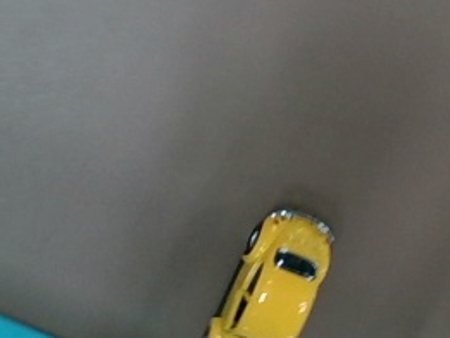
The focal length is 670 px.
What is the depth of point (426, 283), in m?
0.412
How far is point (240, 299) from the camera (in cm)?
37.1
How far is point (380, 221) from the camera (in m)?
0.400
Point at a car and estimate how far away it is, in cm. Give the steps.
Pixel: (271, 297)
Opposite edges: (231, 283), (307, 319)
Size in the image = √((307 − 231)² + (319 − 283)²) = 84 px
True size ≈ 4.7 cm
Distance = focal length × true size / size in the image = 670 × 4.7 / 84 = 37.5 cm
